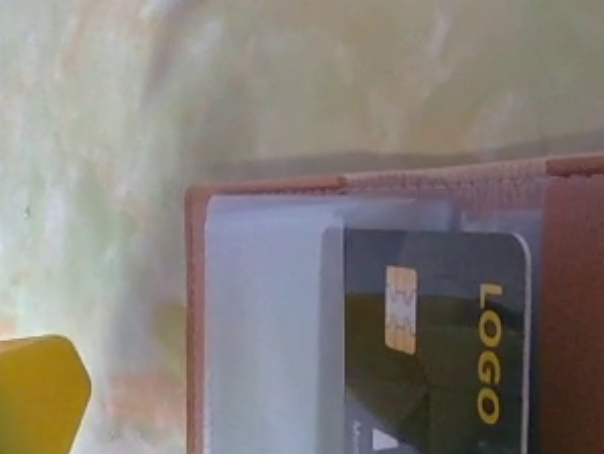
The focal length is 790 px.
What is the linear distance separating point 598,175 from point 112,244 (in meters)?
0.173

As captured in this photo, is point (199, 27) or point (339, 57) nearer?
point (339, 57)

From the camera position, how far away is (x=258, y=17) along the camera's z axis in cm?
17.2

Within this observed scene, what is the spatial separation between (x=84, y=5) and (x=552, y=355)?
0.219 metres

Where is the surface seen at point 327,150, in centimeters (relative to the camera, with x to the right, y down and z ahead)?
(0.5, -1.4, 14.9)

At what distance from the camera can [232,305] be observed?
151 mm

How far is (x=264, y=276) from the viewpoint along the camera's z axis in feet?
0.455

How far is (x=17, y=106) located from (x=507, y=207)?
11.20 inches

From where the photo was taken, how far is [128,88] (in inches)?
9.21

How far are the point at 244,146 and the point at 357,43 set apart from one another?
0.141 ft

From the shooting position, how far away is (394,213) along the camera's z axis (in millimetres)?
109

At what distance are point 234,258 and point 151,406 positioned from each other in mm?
84

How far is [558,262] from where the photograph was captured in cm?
10.2

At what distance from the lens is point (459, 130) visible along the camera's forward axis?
12.0 cm

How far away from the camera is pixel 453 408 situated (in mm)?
89

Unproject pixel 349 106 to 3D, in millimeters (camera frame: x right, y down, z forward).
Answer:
(9, -22, 144)

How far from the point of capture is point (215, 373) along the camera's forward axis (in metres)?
0.159

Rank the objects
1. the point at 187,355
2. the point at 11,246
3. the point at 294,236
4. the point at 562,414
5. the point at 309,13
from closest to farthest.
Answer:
the point at 562,414 → the point at 294,236 → the point at 309,13 → the point at 187,355 → the point at 11,246

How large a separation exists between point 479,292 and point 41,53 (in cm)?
26.8

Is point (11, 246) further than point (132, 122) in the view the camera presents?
Yes

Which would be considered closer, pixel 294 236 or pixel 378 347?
pixel 378 347

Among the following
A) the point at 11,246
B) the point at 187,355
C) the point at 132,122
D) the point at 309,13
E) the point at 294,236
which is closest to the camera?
the point at 294,236

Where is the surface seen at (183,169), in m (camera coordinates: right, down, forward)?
(-0.030, -0.015, 0.202)
